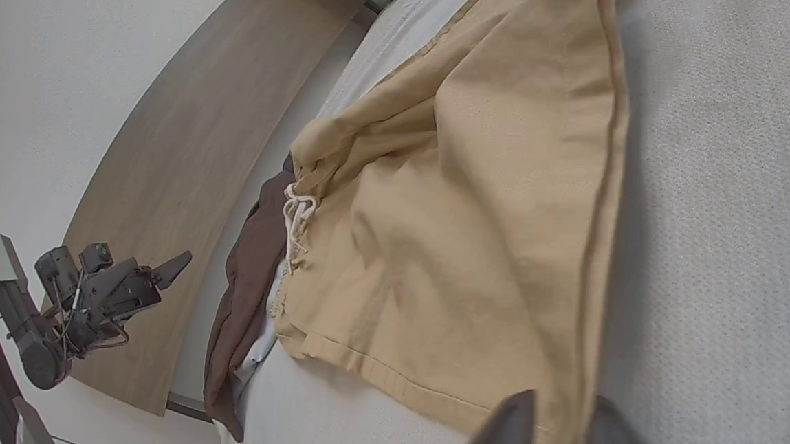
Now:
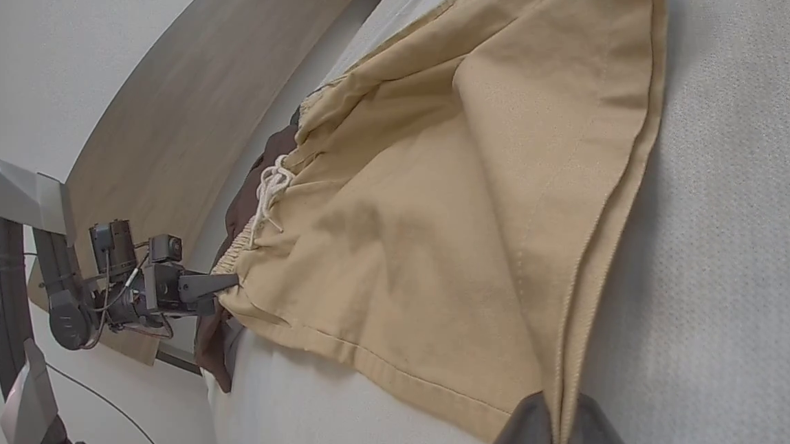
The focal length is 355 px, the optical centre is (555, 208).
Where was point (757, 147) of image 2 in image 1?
[731, 192]
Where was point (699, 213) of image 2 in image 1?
[677, 265]
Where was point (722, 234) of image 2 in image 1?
[700, 285]
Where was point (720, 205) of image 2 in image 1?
[697, 255]
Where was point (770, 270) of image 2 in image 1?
[748, 322]
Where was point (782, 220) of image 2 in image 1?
[759, 270]
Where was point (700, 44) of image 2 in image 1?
[671, 82]
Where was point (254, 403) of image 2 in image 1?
out of view
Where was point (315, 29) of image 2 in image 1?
[302, 70]
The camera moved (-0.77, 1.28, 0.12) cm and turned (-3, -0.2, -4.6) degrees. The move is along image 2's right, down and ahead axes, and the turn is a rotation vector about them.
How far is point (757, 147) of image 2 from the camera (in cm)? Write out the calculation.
In image 1: (731, 192)
Lens distortion: too large to triangulate
Depth ≈ 9.9 cm
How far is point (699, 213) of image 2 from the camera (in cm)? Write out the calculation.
In image 1: (677, 265)
Lens distortion: small
Corrected for the turn = (677, 265) rotated by (3, 0.2, 4.6) degrees = (673, 256)
Disparity in y = 256 - 213 = 43 px
Pixels from centre = 256 - 208 = 48 px
Depth = (focal length * move down - pixels from centre * move ahead) / disparity = (355 * 1.28 - 48 * 0.12) / 43 = (454.4 - 5.76) / 43 = 448.64 / 43 = 10.4 cm
